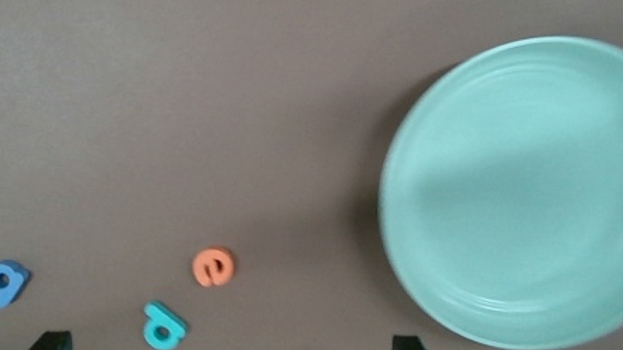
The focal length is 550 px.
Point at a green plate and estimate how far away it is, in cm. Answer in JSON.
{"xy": [544, 182], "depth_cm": 35.4}
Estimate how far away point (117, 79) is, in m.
0.35
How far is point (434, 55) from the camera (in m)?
0.35
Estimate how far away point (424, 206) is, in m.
0.35
